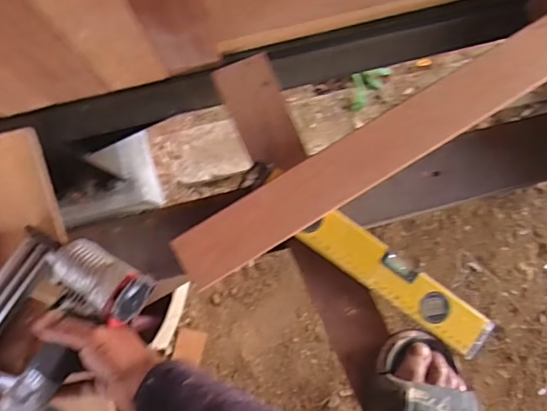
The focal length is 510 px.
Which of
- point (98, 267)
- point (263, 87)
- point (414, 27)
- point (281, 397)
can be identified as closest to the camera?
point (98, 267)

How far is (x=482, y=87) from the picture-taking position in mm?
591

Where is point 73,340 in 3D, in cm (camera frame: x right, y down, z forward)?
(-20.2, 13.7, 51.0)

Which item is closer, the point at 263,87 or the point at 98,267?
the point at 98,267

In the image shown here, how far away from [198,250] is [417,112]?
29.5 cm

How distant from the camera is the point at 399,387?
531mm

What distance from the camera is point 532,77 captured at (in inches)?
23.90

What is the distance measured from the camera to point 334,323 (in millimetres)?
594

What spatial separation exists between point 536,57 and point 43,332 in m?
0.627

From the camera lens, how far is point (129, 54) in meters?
0.540

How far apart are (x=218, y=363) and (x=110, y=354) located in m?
1.004

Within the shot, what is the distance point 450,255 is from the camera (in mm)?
1466

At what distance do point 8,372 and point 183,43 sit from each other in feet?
1.351

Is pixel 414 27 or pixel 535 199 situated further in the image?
pixel 535 199

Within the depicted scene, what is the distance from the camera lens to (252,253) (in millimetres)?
566

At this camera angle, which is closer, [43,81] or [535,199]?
[43,81]

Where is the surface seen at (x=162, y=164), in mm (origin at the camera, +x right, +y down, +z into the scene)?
(-318, -114, 1481)

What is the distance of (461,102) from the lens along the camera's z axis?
59.0 cm

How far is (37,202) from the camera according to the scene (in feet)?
2.002

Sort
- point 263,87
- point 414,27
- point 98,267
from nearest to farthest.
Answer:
point 98,267 → point 263,87 → point 414,27

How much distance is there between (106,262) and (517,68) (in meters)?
0.516

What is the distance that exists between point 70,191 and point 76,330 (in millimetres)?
793

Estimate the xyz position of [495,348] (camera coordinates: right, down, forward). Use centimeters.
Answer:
(67.6, 43.6, 149.0)
